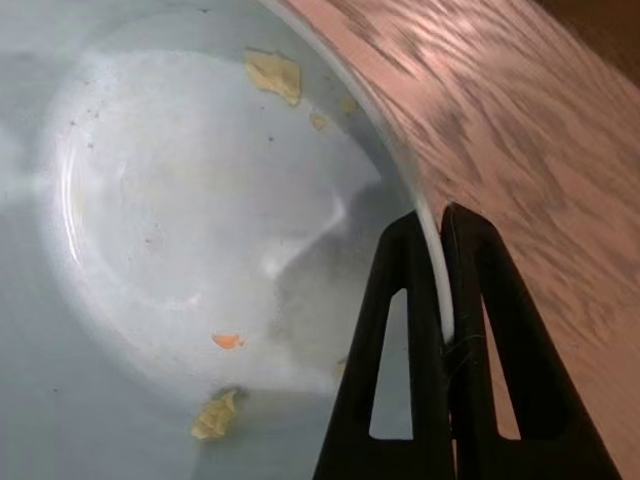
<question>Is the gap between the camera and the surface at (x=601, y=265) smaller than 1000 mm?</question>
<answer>Yes.</answer>
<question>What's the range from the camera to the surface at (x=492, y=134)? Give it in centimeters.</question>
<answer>61.2 cm.</answer>
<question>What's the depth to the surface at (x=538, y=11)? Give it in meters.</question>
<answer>0.588 m.</answer>
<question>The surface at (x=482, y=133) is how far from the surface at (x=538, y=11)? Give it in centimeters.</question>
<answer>11.9 cm.</answer>
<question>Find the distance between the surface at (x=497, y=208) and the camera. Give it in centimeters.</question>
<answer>62.5 cm.</answer>
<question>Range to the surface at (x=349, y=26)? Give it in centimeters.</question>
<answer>59.8 cm.</answer>
